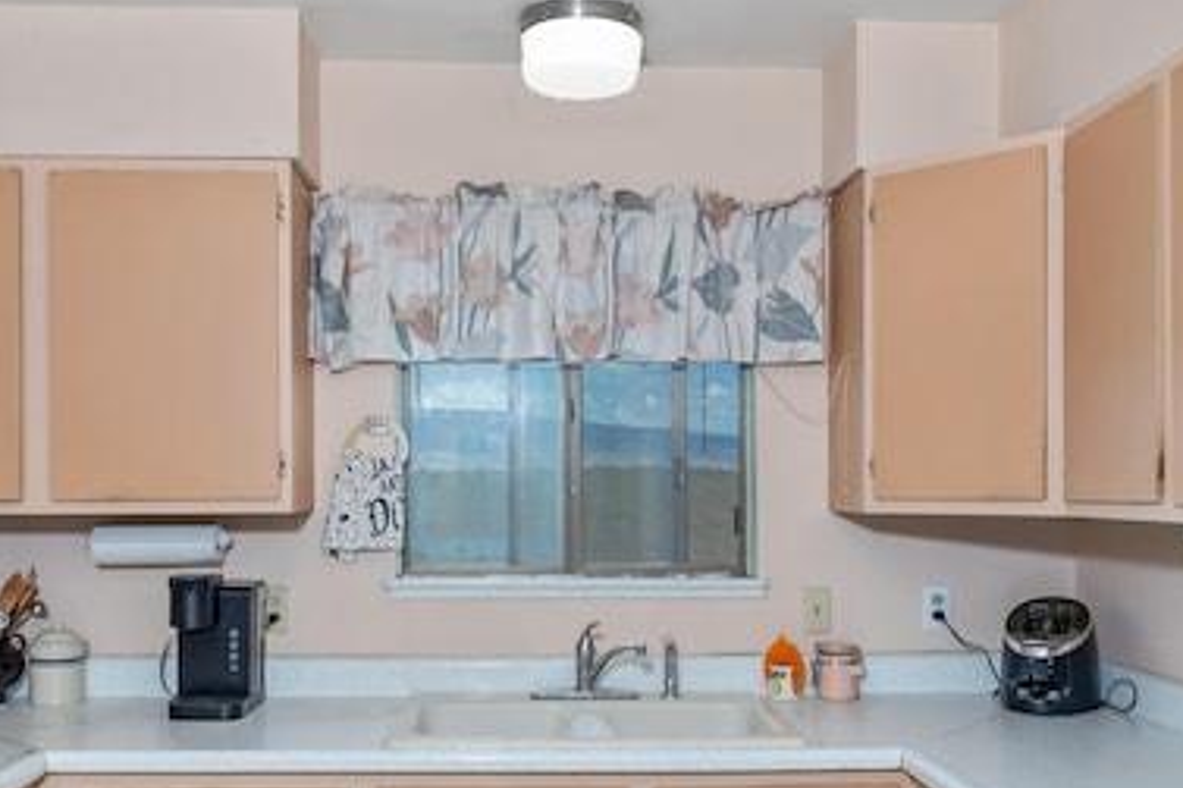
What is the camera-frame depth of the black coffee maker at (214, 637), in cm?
245.9
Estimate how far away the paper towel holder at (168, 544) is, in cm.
257.8
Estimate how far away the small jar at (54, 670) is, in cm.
253.3
